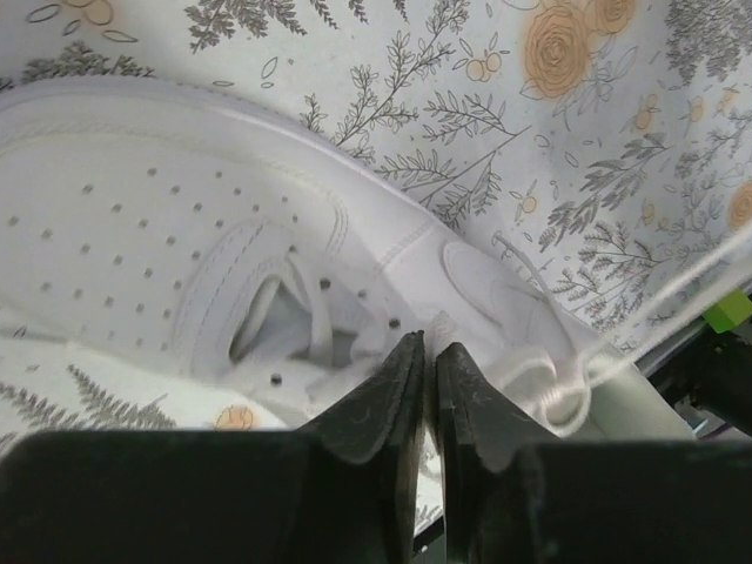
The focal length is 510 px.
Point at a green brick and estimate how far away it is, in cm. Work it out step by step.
Location: (726, 314)
Edge pixels: (710, 326), (748, 298)
Size in pixels = sqrt((748 - 710)^2 + (326 - 298)^2) = 47 px
True size ≈ 3.5 cm
Depth = focal length * true size / size in pixels = 510 * 3.5 / 47 = 38.0 cm
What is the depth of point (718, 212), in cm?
36.4
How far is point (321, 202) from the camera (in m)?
0.167
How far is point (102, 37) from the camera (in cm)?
16.3
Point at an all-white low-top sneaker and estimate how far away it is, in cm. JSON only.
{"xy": [194, 241], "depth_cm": 14.8}
